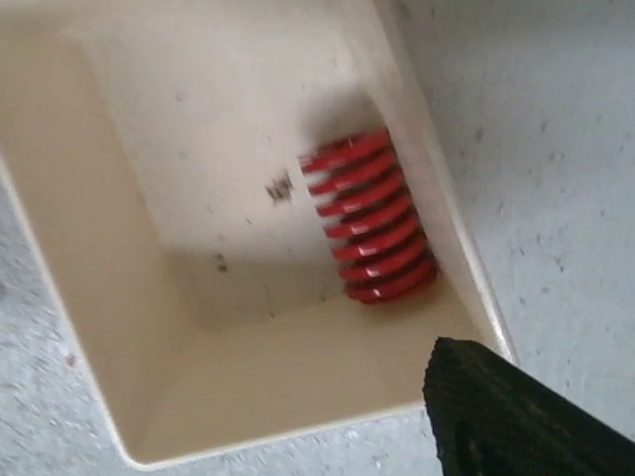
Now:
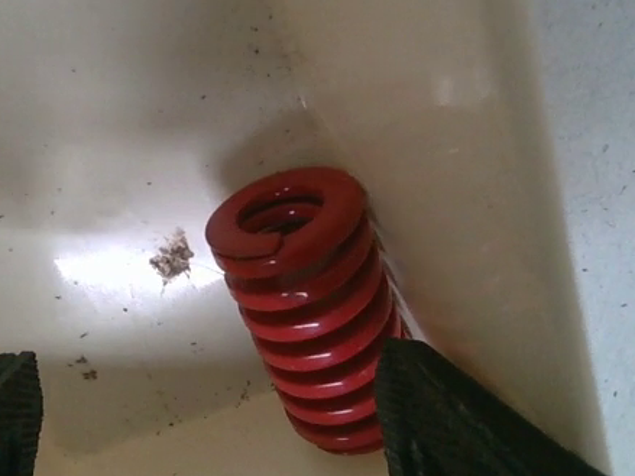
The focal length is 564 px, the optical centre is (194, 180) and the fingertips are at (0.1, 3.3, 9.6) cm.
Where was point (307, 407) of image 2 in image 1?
[353, 270]
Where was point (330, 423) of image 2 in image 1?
[367, 279]
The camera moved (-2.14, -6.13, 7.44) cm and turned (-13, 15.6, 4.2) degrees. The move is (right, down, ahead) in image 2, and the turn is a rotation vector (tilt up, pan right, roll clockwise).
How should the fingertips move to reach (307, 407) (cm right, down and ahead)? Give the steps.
Match in image 1: (353, 270)
Lens distortion: small
Corrected for the turn = (353, 270) rotated by (13, -15.6, -4.2) degrees = (196, 134)
Parallax in y = 134 - 407 = -273 px
Pixels from centre = 134 - 180 = -46 px
Depth = (focal length * move down - pixels from centre * move ahead) / parallax = (564 * (-6.13) - (-46) * 7.44) / (-273) = (-3457.32 - (-342.24)) / (-273) = -3115.08 / (-273) = 11.4 cm
Right of the camera = (x - centre x) * depth / focal length = (307 - 194) * 11.4 / 564 = 2.3 cm
Down from the camera = (y - centre y) * depth / focal length = (407 - 180) * 11.4 / 564 = 4.6 cm
From the fingertips = (right, down, depth) - fingertips = (2.3, 4.6, 11.4) - (0.1, 3.3, 9.6) = (2.2, 1.3, 1.8) cm
Between the fingers? no
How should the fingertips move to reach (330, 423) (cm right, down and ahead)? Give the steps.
Match in image 1: (367, 279)
Lens distortion: small
Corrected for the turn = (367, 279) rotated by (13, -15.6, -4.2) degrees = (209, 141)
Parallax in y = 141 - 423 = -282 px
Pixels from centre = 141 - 180 = -39 px
Depth = (focal length * move down - pixels from centre * move ahead) / parallax = (564 * (-6.13) - (-39) * 7.44) / (-282) = (-3457.32 - (-290.16)) / (-282) = -3167.16 / (-282) = 11.2 cm
Right of the camera = (x - centre x) * depth / focal length = (330 - 194) * 11.2 / 564 = 2.7 cm
Down from the camera = (y - centre y) * depth / focal length = (423 - 180) * 11.2 / 564 = 4.8 cm
From the fingertips = (right, down, depth) - fingertips = (2.7, 4.8, 11.2) - (0.1, 3.3, 9.6) = (2.6, 1.5, 1.6) cm
Between the fingers? no
